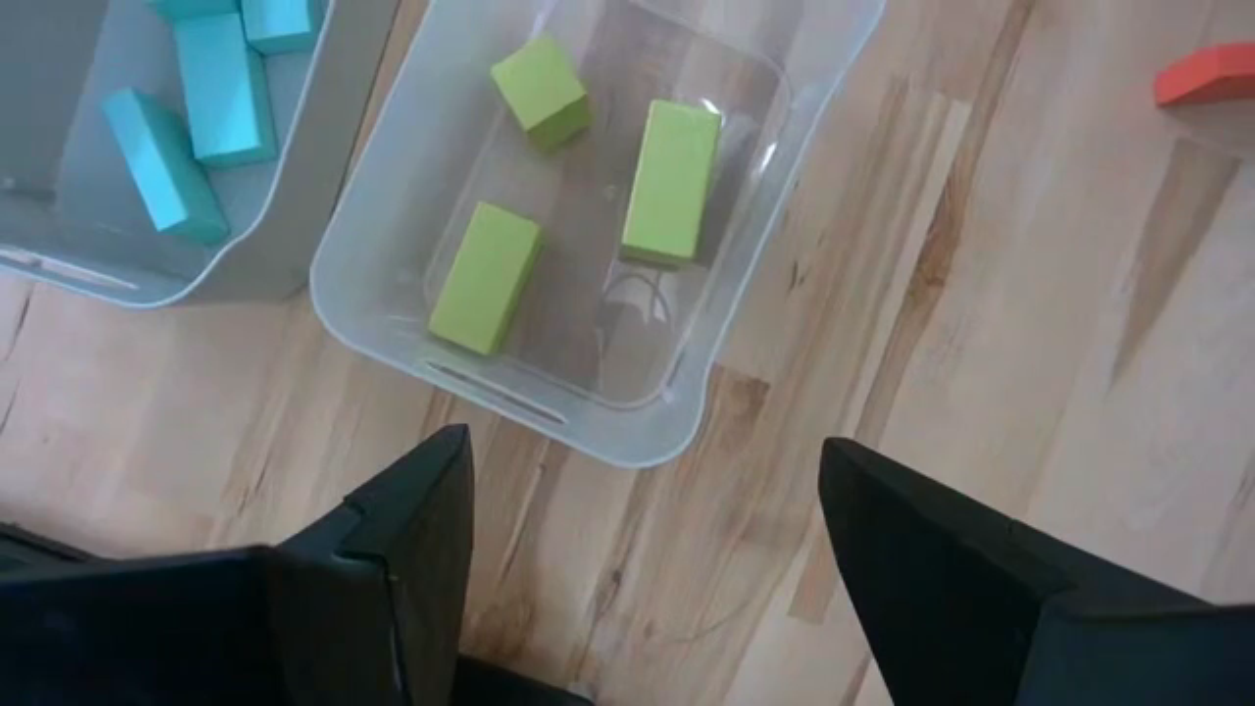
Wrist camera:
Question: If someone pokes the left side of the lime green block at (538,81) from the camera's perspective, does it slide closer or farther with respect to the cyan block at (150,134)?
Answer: farther

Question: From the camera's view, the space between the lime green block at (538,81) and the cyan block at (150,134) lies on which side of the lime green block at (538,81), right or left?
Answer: left

